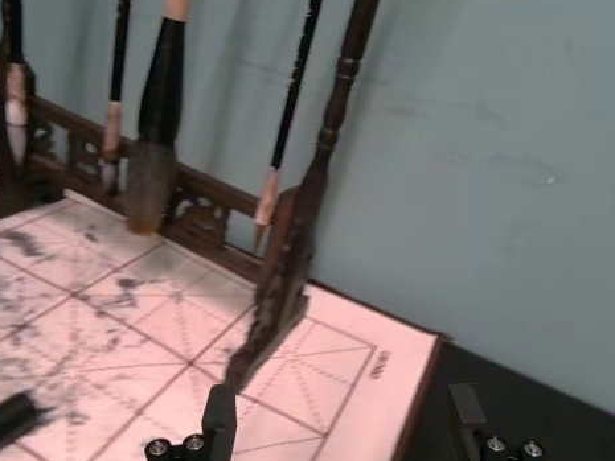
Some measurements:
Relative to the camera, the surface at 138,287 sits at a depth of 39.0 centimetres.
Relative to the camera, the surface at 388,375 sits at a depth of 37.2 centimetres.
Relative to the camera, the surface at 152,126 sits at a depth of 31.1 centimetres.
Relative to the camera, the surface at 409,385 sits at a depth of 36.7 centimetres.
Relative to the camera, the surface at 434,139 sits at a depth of 39.1 centimetres.
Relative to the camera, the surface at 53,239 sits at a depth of 41.4 centimetres.
